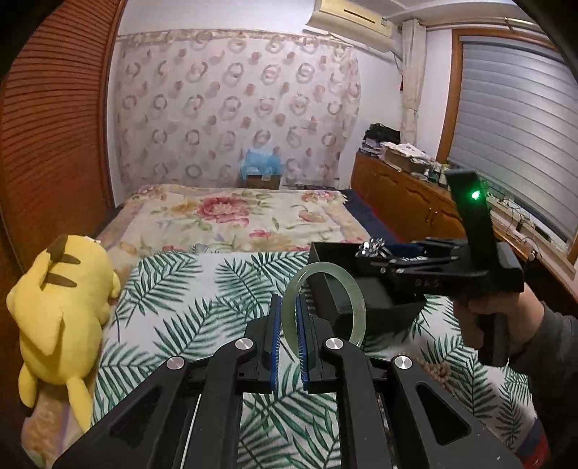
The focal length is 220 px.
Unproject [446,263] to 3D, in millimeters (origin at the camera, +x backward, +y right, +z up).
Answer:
(-164, 143, -17)

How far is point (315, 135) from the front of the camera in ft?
6.34

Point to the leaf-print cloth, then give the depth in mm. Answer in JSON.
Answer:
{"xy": [188, 306], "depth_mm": 254}

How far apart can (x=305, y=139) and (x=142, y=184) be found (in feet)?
5.29

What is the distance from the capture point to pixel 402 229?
63.94 inches

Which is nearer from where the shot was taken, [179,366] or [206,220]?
[179,366]

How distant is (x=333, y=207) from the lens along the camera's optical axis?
4.306ft

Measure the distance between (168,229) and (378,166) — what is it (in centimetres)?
180.7

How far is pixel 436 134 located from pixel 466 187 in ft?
6.91

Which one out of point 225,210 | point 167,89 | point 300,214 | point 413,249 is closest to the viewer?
point 413,249

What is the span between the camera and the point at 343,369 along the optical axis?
0.214ft

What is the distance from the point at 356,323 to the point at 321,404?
10.4 cm

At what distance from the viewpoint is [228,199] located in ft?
3.94

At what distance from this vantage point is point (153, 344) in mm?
198

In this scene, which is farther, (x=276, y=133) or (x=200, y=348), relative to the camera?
(x=276, y=133)

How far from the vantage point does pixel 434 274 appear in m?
0.15

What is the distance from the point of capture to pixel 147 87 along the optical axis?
124.7cm

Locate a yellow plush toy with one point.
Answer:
[61,317]

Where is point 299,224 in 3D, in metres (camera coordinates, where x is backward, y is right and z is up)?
(-1.076, 0.051, 0.100)

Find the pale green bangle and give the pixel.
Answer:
[322, 303]
